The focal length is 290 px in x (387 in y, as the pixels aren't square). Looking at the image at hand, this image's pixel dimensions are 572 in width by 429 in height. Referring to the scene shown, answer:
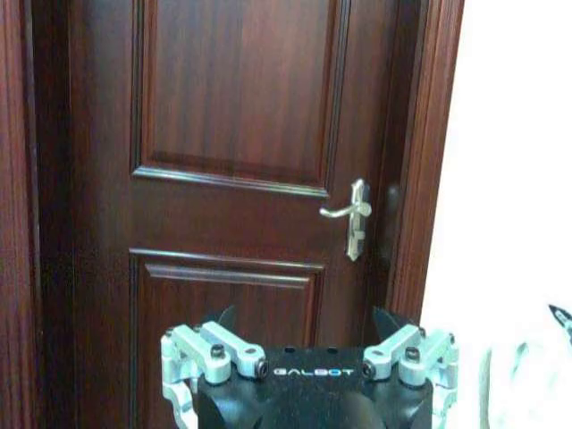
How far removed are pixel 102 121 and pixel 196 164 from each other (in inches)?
8.84

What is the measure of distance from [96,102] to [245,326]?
541 millimetres

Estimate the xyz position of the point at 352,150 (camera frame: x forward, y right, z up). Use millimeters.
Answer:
(739, 157, 128)

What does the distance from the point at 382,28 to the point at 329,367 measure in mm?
725

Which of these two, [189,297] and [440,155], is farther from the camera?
[189,297]

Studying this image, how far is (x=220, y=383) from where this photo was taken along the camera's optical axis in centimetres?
14.8

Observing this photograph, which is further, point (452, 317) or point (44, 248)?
point (452, 317)

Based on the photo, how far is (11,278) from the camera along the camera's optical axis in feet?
1.962

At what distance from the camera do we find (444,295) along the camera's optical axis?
70.4 cm

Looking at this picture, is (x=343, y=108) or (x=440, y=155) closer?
(x=440, y=155)

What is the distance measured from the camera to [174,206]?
2.349ft

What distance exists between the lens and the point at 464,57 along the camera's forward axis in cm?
63.6

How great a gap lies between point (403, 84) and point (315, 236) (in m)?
0.341

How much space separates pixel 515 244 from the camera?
2.310 ft

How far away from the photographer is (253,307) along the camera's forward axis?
76.6cm

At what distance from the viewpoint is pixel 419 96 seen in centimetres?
62.6

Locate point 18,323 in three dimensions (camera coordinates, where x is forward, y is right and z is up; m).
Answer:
(0.610, -0.571, -0.167)

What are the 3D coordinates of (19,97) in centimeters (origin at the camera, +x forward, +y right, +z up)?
(55.9, -52.1, 17.3)

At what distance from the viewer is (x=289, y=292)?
0.769 metres

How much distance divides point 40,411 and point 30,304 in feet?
0.637

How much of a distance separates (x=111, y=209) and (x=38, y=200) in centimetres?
13.7
